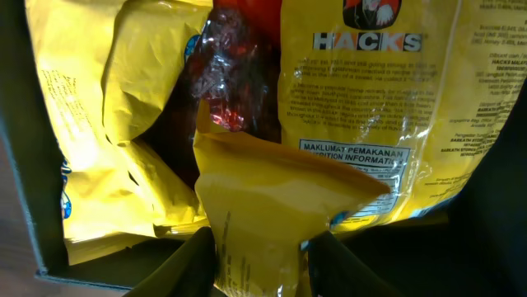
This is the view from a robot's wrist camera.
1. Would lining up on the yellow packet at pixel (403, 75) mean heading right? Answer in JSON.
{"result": true}
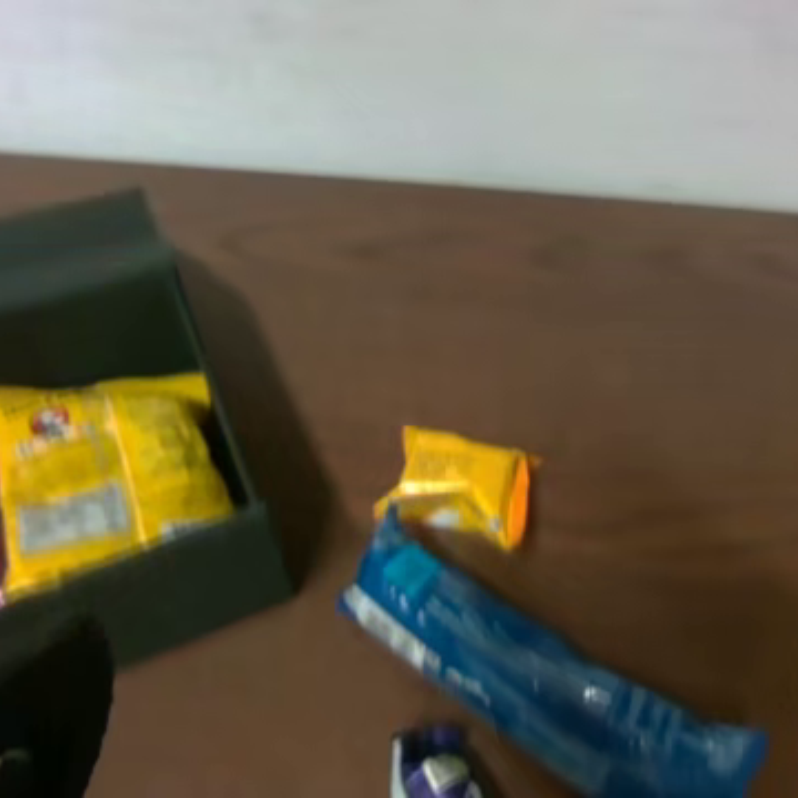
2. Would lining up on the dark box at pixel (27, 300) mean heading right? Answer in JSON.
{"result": false}
